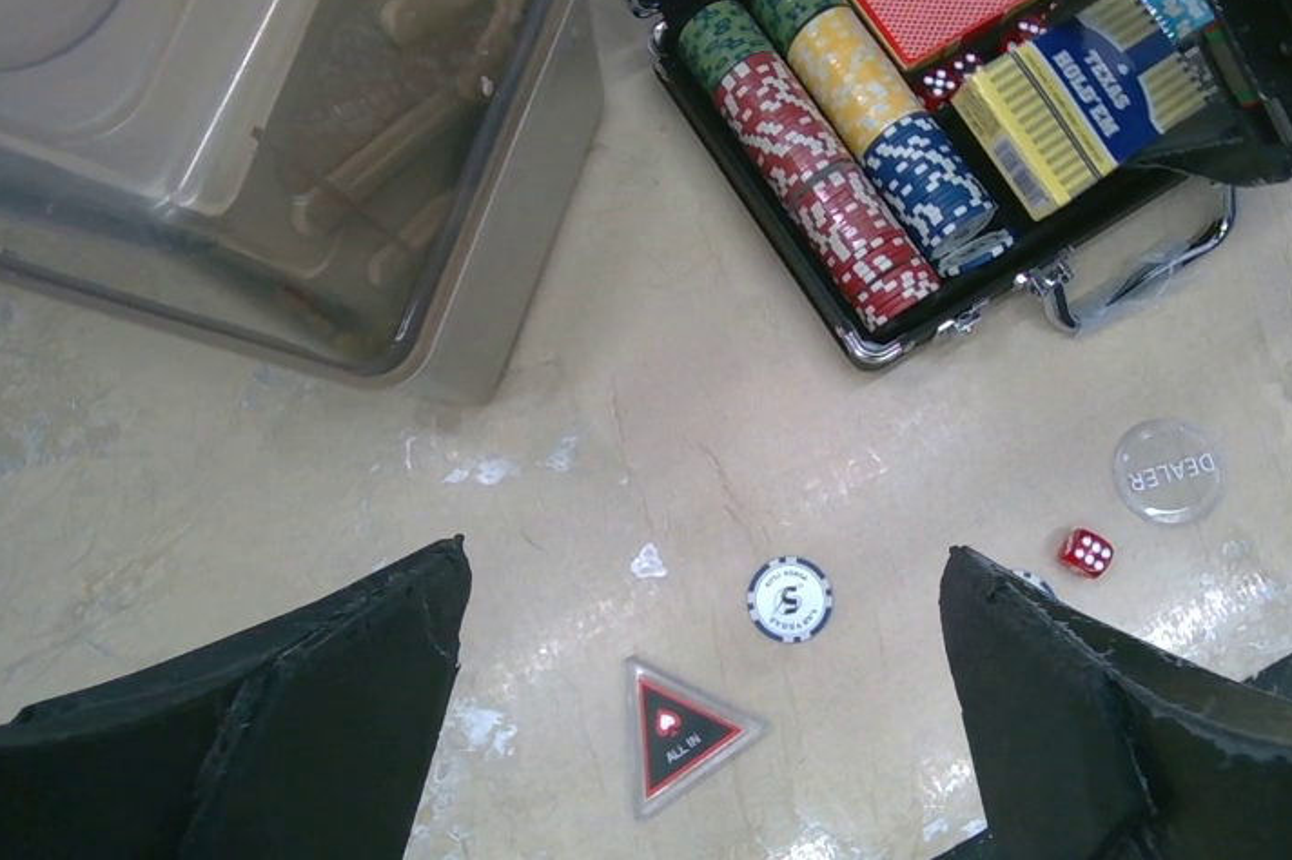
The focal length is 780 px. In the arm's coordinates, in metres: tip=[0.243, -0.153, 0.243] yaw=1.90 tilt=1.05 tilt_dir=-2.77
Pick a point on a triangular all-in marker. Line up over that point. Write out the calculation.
Triangular all-in marker: pixel (694, 732)
Spot straight below the gripper: (755, 582)
Offset right in the picture ≈ -0.027 m
Offset up in the picture ≈ -0.068 m
Picture right, in the arm's axes = (cos(yaw), sin(yaw)) = (cos(1.90), sin(1.90)) = (-0.323, 0.946)
Picture up, in the arm's axes = (-sin(yaw), cos(yaw)) = (-0.946, -0.323)
Move = offset right × picture right + offset up × picture up = -0.027 × (-0.323, 0.946) + (-0.068) × (-0.946, -0.323) = (0.073, -0.004) m
New position = tip + move = (0.243, -0.153) + (0.073, -0.004) = (0.316, -0.157) m
Distance to move = √(0.073² + (-0.004)²) = 0.073 m
Lined up to begin with (within 0.02 m)? 0.073 ≥ 0.02, so no
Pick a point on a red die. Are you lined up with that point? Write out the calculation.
Red die: pixel (1084, 552)
Spot straight below the gripper: (755, 582)
Offset right in the picture ≈ 0.152 m
Offset up in the picture ≈ 0.014 m
Picture right, in the arm's axes = (cos(yaw), sin(yaw)) = (cos(1.90), sin(1.90)) = (-0.323, 0.946)
Picture up, in the arm's axes = (-sin(yaw), cos(yaw)) = (-0.946, -0.323)
Move = offset right × picture right + offset up × picture up = 0.152 × (-0.323, 0.946) + 0.014 × (-0.946, -0.323) = (-0.062, 0.139) m
New position = tip + move = (0.243, -0.153) + (-0.062, 0.139) = (0.181, -0.014) m
Distance to move = √((-0.062)² + 0.139²) = 0.152 m
Lined up (within 0.02 m)? 0.152 ≥ 0.02, so no
